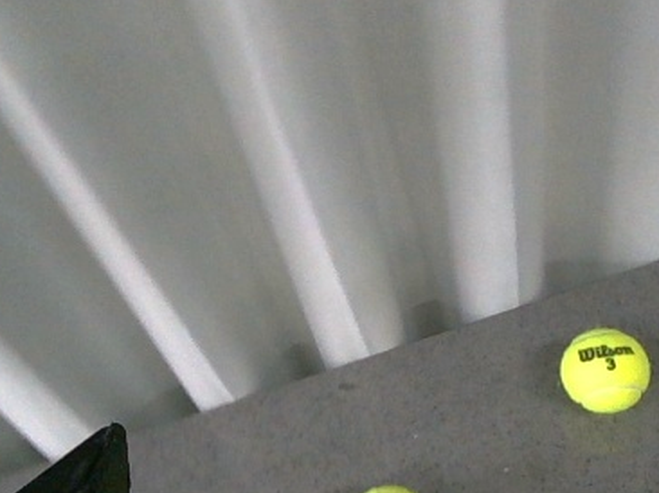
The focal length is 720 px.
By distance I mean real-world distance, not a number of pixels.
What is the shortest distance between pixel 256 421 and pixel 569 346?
0.291 m

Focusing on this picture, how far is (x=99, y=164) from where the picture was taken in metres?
0.500

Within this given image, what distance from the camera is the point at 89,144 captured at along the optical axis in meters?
0.489

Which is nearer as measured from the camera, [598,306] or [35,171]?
[35,171]

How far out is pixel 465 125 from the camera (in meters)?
0.544

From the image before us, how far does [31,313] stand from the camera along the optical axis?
0.586 m

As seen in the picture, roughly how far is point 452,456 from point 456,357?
4.22 inches

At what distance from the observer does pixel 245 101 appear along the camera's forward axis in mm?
492

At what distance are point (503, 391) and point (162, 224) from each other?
1.054 ft

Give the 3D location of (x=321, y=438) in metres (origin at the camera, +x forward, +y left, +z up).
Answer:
(0.632, 0.007, -0.171)

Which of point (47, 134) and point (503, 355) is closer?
point (47, 134)

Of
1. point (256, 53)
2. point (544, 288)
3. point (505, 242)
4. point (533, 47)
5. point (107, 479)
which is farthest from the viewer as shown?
point (544, 288)

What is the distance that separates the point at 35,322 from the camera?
592mm

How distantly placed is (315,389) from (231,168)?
246 mm

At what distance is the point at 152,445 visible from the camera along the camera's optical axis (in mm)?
674

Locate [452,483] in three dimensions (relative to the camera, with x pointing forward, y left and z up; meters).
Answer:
(0.566, -0.100, -0.191)

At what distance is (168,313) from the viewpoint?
0.591 meters

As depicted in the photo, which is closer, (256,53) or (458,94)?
(256,53)

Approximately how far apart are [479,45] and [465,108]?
50 millimetres

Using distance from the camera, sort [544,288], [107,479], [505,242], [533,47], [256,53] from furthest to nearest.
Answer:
[544,288] → [505,242] → [533,47] → [256,53] → [107,479]

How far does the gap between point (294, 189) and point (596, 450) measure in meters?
0.316

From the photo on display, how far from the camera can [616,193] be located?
62.4cm

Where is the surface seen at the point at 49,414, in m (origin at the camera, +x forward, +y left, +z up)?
(0.647, 0.254, -0.153)
